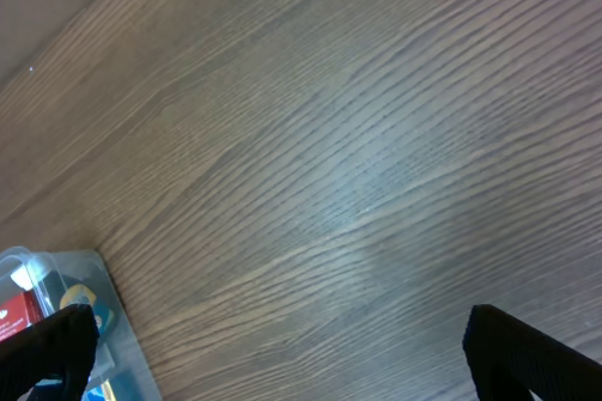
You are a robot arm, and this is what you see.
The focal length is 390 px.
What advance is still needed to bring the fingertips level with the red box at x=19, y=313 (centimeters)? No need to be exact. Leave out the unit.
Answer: 23
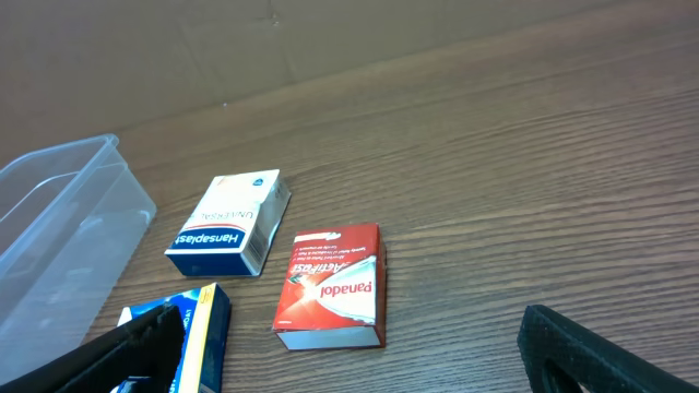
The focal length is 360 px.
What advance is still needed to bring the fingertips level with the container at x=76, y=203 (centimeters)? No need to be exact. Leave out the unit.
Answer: 21
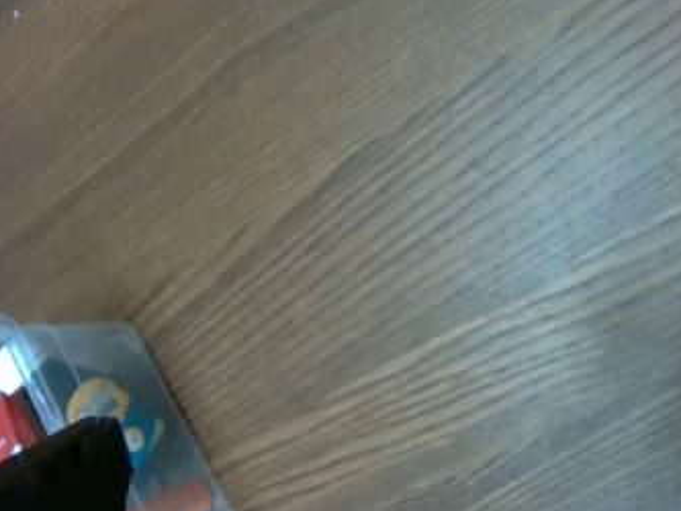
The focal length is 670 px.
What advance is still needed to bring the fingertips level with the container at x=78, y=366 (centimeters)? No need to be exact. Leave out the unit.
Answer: 25
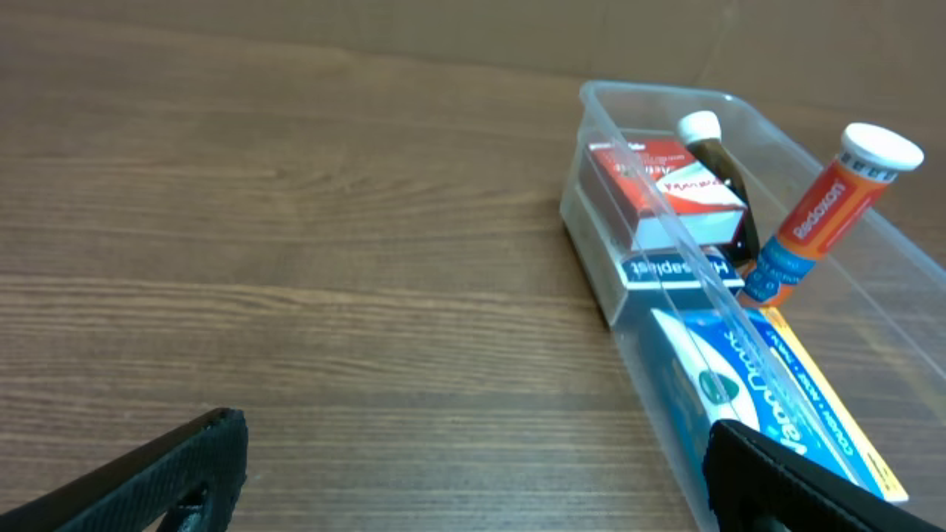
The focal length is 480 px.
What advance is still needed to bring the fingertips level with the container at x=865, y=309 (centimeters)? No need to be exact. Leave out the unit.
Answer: 16
